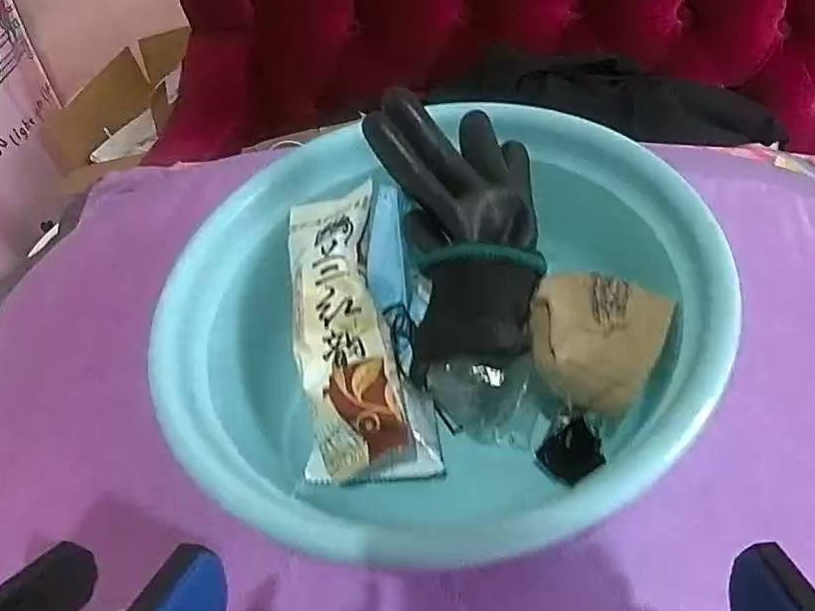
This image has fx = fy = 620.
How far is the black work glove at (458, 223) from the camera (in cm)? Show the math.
True span ≈ 6.2 cm
Endpoints: (407, 234), (532, 209)
Apparent span = √((532 - 407)² + (234 - 209)²) = 127 px
Distance from the camera = focal length × true span / apparent span = 620 × 6.2 / 127 = 30.3 cm
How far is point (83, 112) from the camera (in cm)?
97.8
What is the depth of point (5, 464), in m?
0.324
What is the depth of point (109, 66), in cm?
102.6
